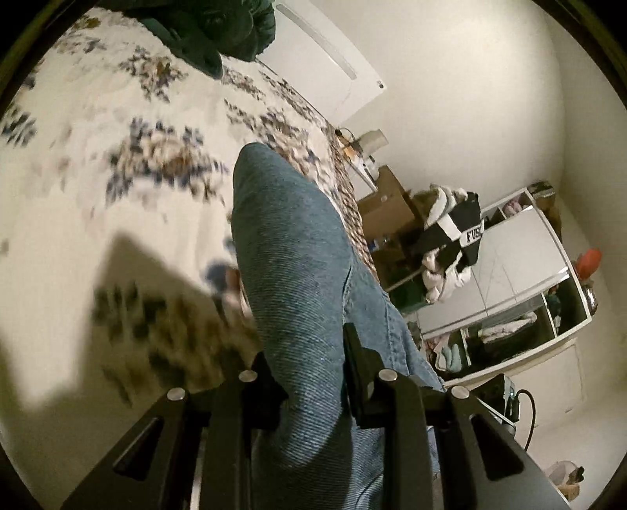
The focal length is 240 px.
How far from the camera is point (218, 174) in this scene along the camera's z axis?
37.2cm

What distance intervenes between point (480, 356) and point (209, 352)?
2530 mm

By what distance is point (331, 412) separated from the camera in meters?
0.069

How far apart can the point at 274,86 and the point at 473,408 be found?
1200 mm

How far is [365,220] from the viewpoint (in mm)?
1830

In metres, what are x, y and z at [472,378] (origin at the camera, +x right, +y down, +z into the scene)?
(1.512, 1.089, 1.763)

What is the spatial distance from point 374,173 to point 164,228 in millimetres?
1783

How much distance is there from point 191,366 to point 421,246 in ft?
5.520

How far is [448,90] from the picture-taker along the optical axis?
3.979 feet

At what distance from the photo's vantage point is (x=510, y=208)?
2.096 meters

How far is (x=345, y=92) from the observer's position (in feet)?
4.044

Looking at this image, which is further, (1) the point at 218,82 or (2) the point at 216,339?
(1) the point at 218,82

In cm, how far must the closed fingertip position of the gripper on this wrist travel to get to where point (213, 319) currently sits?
18.5

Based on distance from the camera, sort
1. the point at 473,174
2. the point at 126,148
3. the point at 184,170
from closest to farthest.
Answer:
the point at 126,148 < the point at 184,170 < the point at 473,174

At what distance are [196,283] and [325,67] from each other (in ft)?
4.783

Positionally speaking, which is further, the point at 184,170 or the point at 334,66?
the point at 334,66

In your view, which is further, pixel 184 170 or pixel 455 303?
pixel 455 303

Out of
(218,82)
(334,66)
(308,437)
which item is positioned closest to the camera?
(308,437)

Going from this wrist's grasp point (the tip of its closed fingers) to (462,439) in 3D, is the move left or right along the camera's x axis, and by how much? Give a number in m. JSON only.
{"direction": "right", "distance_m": 0.039}

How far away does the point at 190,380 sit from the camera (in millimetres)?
210

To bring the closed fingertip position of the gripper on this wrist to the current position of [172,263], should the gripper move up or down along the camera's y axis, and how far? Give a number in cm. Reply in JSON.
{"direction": "up", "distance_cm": 3.7}

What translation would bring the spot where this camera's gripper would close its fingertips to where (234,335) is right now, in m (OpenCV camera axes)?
(-0.101, 0.052, 0.148)

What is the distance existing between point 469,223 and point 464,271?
14.59 inches

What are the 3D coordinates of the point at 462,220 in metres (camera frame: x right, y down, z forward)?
(1.108, -0.337, 1.551)

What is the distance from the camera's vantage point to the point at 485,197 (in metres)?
2.145

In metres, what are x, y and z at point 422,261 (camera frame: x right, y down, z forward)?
(0.751, -0.025, 1.575)

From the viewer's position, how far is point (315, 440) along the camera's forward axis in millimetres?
61
